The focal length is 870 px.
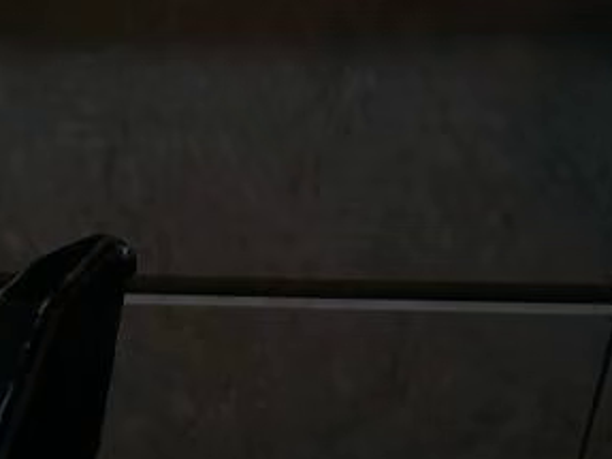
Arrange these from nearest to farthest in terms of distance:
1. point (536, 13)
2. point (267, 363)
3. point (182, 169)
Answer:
point (536, 13) < point (182, 169) < point (267, 363)

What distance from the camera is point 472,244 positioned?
1.298 feet

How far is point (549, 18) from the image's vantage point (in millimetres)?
312

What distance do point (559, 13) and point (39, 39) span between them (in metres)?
0.203

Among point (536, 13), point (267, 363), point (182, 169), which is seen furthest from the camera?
point (267, 363)

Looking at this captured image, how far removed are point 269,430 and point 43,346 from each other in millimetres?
447

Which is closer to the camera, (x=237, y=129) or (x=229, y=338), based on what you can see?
(x=237, y=129)

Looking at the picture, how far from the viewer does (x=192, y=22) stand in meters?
0.334

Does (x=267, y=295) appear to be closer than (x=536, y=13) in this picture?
No

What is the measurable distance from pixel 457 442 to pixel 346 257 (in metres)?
0.158

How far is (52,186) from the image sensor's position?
1.325 ft

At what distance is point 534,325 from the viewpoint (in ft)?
1.405

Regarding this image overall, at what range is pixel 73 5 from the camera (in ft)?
1.099

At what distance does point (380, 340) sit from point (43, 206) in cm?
17.9

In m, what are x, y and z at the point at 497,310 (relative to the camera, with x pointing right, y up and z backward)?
(0.092, -0.039, -0.424)

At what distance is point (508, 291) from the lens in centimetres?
41.4

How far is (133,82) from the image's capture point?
35.7cm

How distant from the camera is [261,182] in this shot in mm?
386

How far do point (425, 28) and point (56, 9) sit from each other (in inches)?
5.65

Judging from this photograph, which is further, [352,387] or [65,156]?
[352,387]

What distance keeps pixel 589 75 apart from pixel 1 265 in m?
0.299

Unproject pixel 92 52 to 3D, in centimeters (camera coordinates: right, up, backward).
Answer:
(-8.7, 7.2, -34.9)

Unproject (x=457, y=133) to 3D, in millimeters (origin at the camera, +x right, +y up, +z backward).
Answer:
(61, 39, -353)
